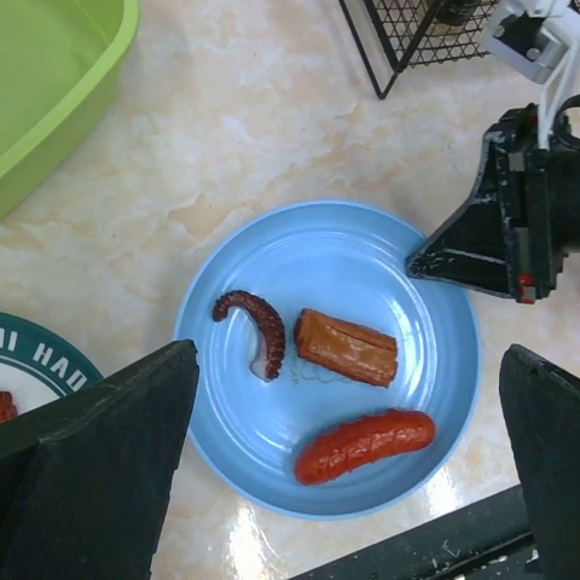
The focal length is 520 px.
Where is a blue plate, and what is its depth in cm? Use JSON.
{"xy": [314, 256], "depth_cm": 35.8}
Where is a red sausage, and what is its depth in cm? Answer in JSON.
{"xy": [389, 434], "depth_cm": 32.6}
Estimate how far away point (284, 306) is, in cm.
34.8
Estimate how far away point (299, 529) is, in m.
0.328
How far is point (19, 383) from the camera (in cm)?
30.3
